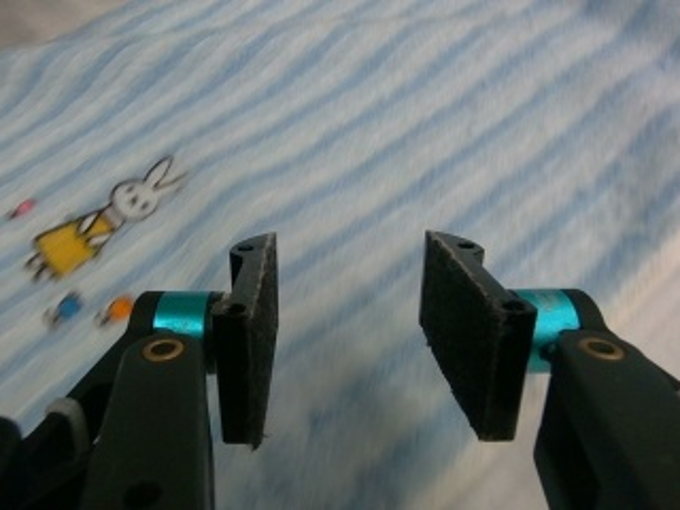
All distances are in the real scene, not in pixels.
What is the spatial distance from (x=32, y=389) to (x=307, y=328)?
0.078m

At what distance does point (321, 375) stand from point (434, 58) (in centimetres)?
13.7

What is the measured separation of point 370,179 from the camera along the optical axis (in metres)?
0.158

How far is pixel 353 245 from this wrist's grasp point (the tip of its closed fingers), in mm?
33

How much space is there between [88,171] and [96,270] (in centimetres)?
4.7

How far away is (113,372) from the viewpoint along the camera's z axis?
66mm

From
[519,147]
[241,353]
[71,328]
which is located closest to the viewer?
[241,353]

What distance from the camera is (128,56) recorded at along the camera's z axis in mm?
203

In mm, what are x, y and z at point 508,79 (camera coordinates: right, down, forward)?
(64, -67, 181)

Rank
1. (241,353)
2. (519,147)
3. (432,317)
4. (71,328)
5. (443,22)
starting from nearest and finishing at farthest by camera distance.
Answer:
(241,353), (432,317), (71,328), (519,147), (443,22)

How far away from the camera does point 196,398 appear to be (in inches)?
2.23

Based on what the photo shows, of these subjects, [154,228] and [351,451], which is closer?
[351,451]

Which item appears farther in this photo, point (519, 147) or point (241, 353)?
point (519, 147)

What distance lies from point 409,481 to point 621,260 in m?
0.088

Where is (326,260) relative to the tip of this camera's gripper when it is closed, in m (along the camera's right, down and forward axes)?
(-0.004, -0.005, 0.028)

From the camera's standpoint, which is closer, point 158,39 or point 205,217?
point 205,217

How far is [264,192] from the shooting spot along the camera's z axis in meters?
0.156

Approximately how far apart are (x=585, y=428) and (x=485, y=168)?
11.5 cm

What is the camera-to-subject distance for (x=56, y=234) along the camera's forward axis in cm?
15.0

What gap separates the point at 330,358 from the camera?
0.125 meters

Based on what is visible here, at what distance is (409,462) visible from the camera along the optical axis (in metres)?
0.112

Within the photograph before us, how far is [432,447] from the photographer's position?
11.3cm

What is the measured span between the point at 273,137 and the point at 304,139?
0.012m

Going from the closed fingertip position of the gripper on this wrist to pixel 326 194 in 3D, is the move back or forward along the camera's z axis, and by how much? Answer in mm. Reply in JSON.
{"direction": "forward", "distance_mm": 42}

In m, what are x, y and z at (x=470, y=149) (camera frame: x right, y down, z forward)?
(0.045, -0.036, 0.163)

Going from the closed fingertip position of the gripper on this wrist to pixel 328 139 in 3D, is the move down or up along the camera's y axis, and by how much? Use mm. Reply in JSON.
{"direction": "up", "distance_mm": 49}

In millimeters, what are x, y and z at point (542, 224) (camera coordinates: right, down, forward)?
(62, -9, 146)
